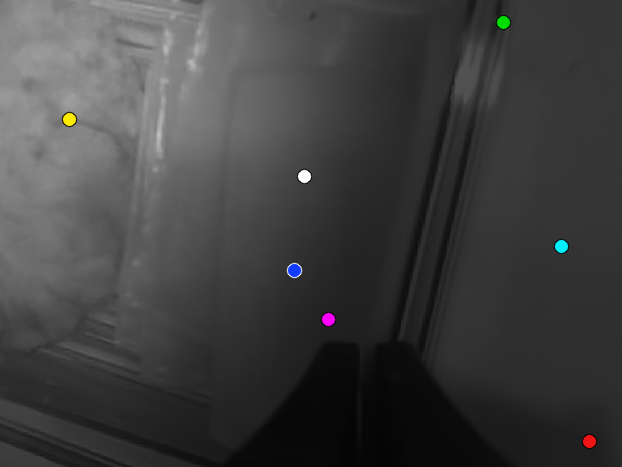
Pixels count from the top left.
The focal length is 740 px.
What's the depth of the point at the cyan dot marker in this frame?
Depth: 187 millimeters.
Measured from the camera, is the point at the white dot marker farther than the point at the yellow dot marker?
no
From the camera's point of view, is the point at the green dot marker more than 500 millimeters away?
no
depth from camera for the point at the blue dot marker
About 162 millimeters from the camera.
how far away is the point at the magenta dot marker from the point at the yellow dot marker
97 millimeters or so.
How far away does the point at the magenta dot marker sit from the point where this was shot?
156 millimeters, roughly.
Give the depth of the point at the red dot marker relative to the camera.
I'd say 186 millimeters.
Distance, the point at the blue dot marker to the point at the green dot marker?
Around 86 millimeters.
